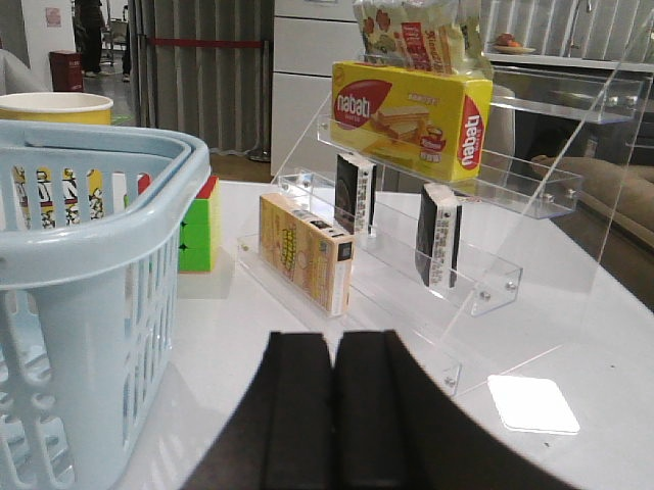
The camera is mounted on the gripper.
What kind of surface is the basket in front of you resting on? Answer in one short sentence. It is resting on a smooth white tabletop.
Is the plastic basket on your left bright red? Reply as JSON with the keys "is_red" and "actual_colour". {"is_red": false, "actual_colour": "light blue-grey"}
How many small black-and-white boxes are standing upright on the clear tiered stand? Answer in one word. Two
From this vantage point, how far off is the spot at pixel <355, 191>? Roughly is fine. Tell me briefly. About 50 centimetres.
